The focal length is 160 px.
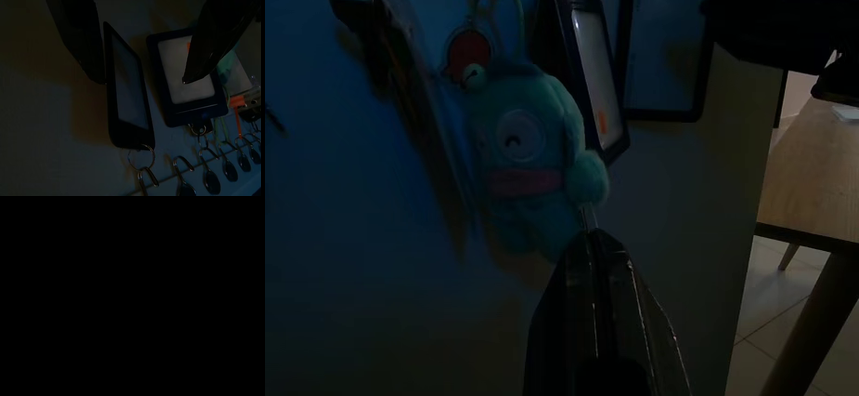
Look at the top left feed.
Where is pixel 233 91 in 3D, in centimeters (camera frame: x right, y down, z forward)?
(14.1, -1.3, 21.9)

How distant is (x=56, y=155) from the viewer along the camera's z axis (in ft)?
0.317

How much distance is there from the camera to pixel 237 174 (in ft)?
0.629

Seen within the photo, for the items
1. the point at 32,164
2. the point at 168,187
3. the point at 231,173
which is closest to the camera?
the point at 32,164

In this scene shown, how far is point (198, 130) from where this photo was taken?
0.174 meters

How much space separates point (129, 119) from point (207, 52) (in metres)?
0.068

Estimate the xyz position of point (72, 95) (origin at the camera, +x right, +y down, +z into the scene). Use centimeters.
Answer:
(-4.1, -0.5, 11.4)

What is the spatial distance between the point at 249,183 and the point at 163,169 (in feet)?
0.473

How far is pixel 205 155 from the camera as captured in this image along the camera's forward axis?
17.4 centimetres

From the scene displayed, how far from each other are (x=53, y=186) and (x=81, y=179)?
0.051 ft

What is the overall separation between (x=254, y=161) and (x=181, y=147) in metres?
0.148

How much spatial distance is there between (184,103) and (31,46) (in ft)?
0.459

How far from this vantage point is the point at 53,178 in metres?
0.091

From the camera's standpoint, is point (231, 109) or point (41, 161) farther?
point (231, 109)

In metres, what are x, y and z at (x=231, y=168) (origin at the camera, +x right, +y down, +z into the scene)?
(0.118, 0.079, 0.188)

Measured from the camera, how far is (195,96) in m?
0.165

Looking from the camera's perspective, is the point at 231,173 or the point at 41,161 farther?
the point at 231,173

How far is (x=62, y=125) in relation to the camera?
0.104 m

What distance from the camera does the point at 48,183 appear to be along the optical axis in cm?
8.9

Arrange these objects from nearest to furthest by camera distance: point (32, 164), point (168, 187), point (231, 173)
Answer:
point (32, 164) < point (168, 187) < point (231, 173)

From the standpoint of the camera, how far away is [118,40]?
146 millimetres

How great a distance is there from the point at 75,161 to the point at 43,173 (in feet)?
0.059

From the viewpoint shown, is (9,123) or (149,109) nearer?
(9,123)
